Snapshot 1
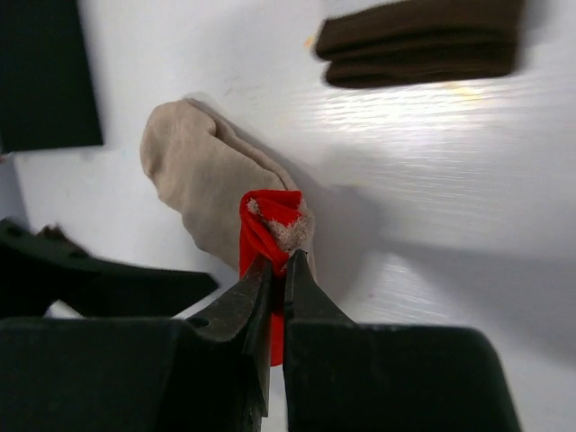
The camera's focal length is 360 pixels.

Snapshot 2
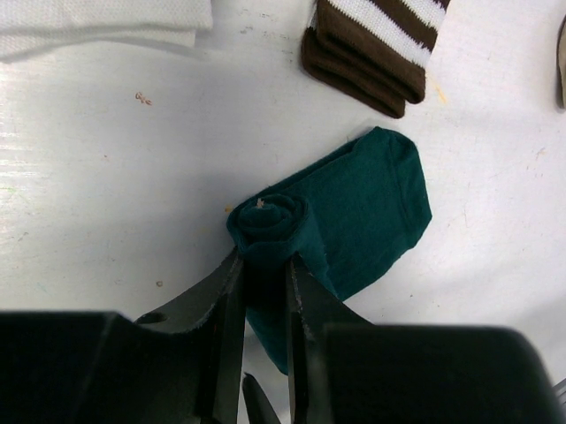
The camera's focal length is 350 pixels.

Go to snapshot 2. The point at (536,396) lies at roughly 3 cm from the camera.
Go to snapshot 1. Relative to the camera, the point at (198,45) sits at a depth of 21 cm.
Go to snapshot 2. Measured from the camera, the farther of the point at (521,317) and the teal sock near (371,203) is the point at (521,317).
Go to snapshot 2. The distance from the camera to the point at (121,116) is 12 cm.
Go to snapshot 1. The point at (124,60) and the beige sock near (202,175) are 14 cm apart.
